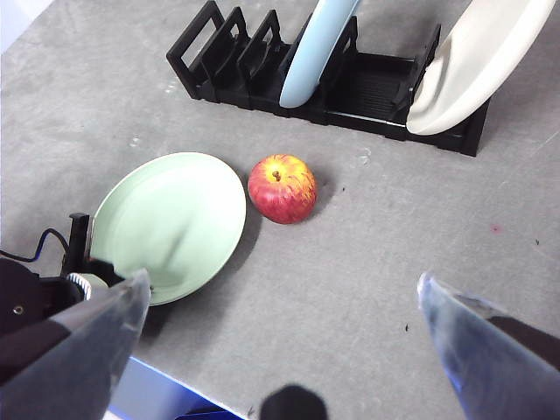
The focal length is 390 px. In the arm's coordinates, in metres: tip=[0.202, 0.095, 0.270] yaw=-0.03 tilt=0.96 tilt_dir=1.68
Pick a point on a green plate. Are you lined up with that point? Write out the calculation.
Green plate: pixel (170, 220)
Going straight down, the gripper lands at: (343, 396)
Offset right in the picture: about -0.199 m
Offset up in the picture: about 0.202 m
Picture right, in the arm's axes = (cos(yaw), sin(yaw)) = (cos(-0.03), sin(-0.03)) = (1.000, -0.030)
Picture up, in the arm's axes = (-sin(yaw), cos(yaw)) = (0.030, 1.000)
Move = offset right * picture right + offset up * picture up = -0.199 * (1.000, -0.030) + 0.202 * (0.030, 1.000) = (-0.193, 0.208) m
New position = tip + move = (0.202, 0.095) + (-0.193, 0.208) = (0.009, 0.303) m
Distance to move = sqrt((-0.193)^2 + 0.208^2) = 0.284 m
Lined up (within 0.02 m)? 0.284 >= 0.02, so no
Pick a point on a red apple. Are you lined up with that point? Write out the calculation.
Red apple: pixel (283, 187)
Going straight down, the gripper lands at: (343, 396)
Offset right in the picture: about -0.043 m
Offset up in the picture: about 0.185 m
Picture right, in the arm's axes = (cos(yaw), sin(yaw)) = (cos(-0.03), sin(-0.03)) = (1.000, -0.030)
Picture up, in the arm's axes = (-sin(yaw), cos(yaw)) = (0.030, 1.000)
Move = offset right * picture right + offset up * picture up = -0.043 * (1.000, -0.030) + 0.185 * (0.030, 1.000) = (-0.037, 0.186) m
New position = tip + move = (0.202, 0.095) + (-0.037, 0.186) = (0.165, 0.281) m
Distance to move = sqrt((-0.037)^2 + 0.186^2) = 0.190 m
Lined up (within 0.02 m)? 0.190 >= 0.02, so no
